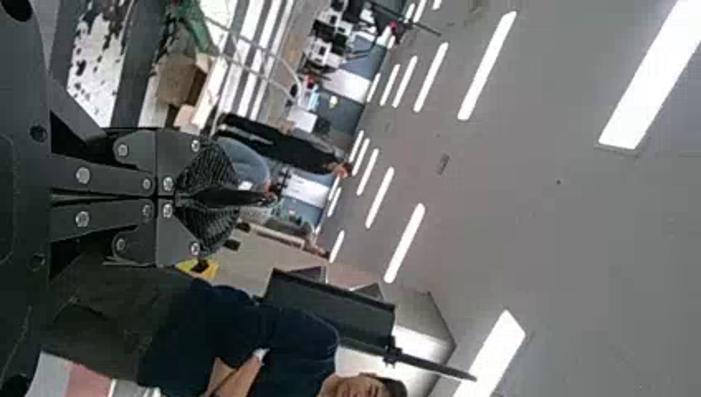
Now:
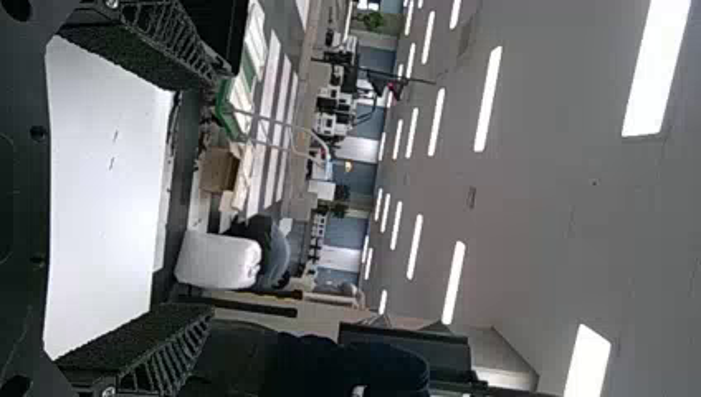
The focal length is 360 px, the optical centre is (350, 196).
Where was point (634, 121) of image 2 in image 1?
[614, 132]
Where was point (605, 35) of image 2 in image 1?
[620, 30]
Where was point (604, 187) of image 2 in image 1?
[566, 189]
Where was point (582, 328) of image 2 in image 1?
[505, 314]
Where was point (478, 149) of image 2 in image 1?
[462, 118]
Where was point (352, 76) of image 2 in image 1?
[357, 5]
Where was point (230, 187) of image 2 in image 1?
[191, 102]
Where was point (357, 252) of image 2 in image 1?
[326, 188]
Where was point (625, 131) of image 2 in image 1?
[602, 138]
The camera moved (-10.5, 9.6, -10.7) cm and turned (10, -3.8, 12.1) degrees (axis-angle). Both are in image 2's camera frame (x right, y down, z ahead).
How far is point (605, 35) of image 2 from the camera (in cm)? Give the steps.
Same point in image 1: (620, 30)
Lens distortion: small
With the camera's turn undone = (620, 30) rotated by (-10, 3.8, -12.1) degrees = (602, 42)
Parallax in y = 42 - 35 = 7 px, too small to triangulate
Estimated depth ~ 251.0 cm
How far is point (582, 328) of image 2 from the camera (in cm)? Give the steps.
Same point in image 1: (505, 314)
Lens distortion: small
With the camera's turn undone = (505, 314) rotated by (-10, 3.8, -12.1) degrees = (577, 351)
Parallax in y = 351 - 328 = 23 px
Pixels from centre = 351 - 196 = 155 px
Depth = (focal length * move down - pixels from centre * move ahead) / parallax = (360 * 9.6 - 155 * (-10.7)) / 23 = (3456 - (-1658.5)) / 23 = 5114.5 / 23 = 222.4 cm
